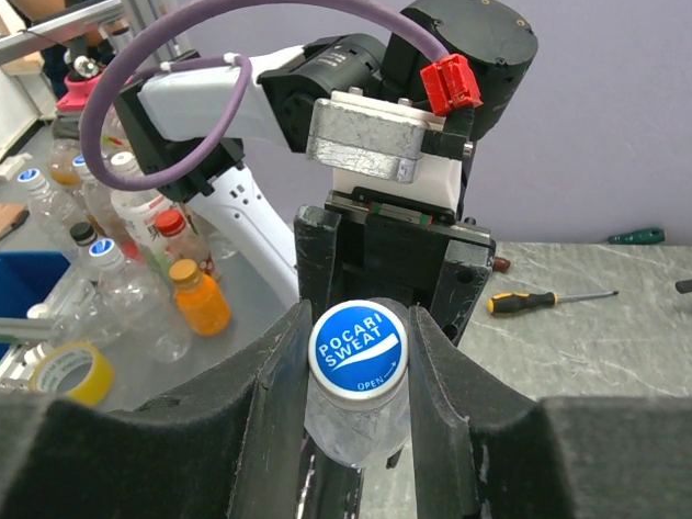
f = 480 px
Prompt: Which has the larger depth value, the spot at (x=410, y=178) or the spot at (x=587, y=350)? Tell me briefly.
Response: That would be the spot at (x=587, y=350).

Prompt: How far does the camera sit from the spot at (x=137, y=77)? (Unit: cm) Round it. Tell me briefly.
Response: It's roughly 44 cm from the lens.

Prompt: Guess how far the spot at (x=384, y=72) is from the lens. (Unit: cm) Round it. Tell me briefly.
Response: About 27 cm.

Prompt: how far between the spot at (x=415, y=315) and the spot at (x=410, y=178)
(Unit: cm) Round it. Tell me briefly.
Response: They're about 6 cm apart.

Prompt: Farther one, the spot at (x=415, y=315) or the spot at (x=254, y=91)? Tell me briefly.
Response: The spot at (x=254, y=91).

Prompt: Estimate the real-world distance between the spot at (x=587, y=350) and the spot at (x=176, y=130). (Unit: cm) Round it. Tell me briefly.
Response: Somewhere around 58 cm.

